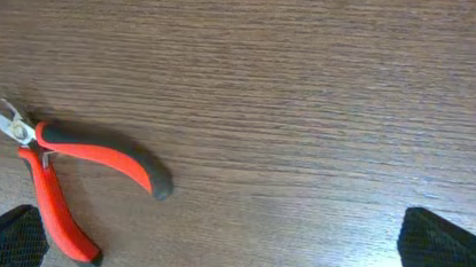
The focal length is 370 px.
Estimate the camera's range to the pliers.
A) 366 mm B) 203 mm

B

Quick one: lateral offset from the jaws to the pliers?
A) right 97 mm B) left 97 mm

B

